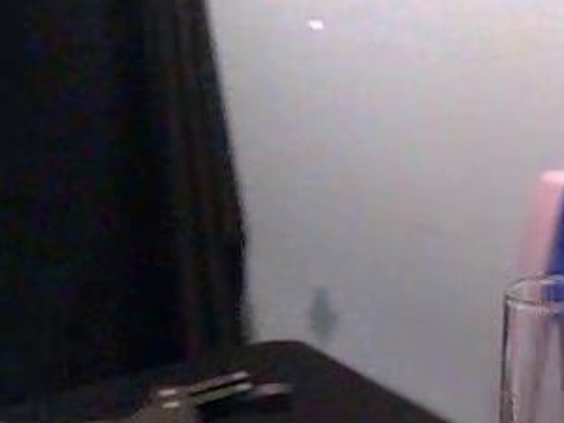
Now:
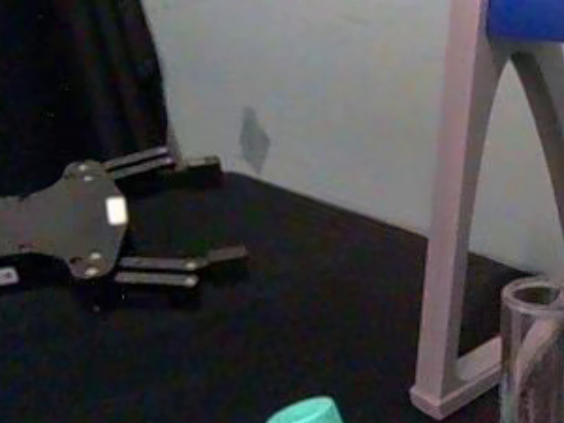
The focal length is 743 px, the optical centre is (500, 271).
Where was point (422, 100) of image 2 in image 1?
[483, 311]
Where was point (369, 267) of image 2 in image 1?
out of view
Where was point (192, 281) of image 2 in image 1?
out of view
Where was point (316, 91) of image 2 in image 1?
[386, 285]
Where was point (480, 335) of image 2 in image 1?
out of view
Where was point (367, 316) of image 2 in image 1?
out of view
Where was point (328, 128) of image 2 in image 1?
[393, 320]
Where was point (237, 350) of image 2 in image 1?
out of view
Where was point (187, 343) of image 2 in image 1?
out of view
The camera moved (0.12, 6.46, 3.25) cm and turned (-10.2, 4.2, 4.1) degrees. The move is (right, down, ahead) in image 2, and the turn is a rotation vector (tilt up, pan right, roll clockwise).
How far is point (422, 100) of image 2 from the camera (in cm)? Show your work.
Same point in image 1: (483, 311)
Lens distortion: small
With the camera's turn undone = (483, 311) rotated by (10.2, -4.2, -4.1) degrees = (426, 181)
Shift in y = 181 - 100 = 81 px
Pixels from centre = 181 - 271 = -90 px
Depth = (focal length · move down - pixels from centre · move ahead) / shift = (743 · 6.46 - (-90) · 3.25) / 81 = (4799.78 - (-292.5)) / 81 = 5092.28 / 81 = 62.9 cm
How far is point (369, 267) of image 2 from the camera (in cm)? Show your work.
Same point in image 1: out of view, so can't triangulate
Estimated depth ≈ 61.2 cm
